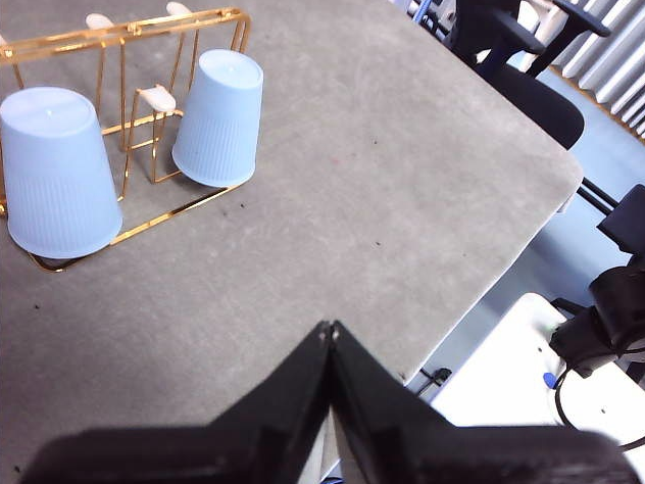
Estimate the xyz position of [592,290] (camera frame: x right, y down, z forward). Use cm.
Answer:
(30.0, 5.4, 51.3)

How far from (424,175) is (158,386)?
446 mm

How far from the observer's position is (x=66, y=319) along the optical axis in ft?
1.260

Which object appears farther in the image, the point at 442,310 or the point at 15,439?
the point at 442,310

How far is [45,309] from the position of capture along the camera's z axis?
1.256ft

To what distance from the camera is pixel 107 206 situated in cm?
37.5

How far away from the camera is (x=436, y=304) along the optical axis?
1.728ft

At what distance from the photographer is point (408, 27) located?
0.911 meters

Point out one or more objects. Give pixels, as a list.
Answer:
- black office chair (515,59)

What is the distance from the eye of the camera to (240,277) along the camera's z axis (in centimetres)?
46.1

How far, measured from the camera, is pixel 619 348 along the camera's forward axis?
48.4cm

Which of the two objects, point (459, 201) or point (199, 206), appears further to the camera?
point (459, 201)

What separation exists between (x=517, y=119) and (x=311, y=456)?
2.856 ft

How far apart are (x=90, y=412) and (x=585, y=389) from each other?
1.678ft

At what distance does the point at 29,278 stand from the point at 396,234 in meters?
0.382

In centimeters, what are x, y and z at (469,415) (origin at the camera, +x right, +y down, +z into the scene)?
(14.8, 17.3, 46.4)

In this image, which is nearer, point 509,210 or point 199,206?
point 199,206

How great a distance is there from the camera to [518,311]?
0.569 m
